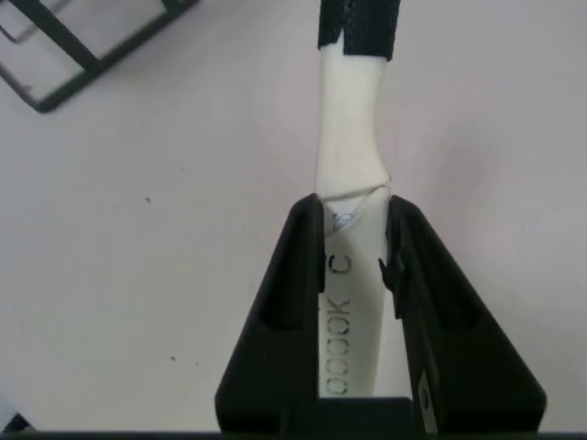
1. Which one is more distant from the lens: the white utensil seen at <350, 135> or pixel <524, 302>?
Pixel <524, 302>, it's more distant.
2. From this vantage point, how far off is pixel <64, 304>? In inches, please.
Looks like 10.3 in.
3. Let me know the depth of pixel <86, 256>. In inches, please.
About 10.6 in from the camera.
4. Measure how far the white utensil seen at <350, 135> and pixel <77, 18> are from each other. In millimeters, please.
Looks like 317 mm.
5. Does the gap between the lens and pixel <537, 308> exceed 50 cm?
no
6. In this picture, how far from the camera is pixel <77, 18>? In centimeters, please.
It's 32.4 cm away.
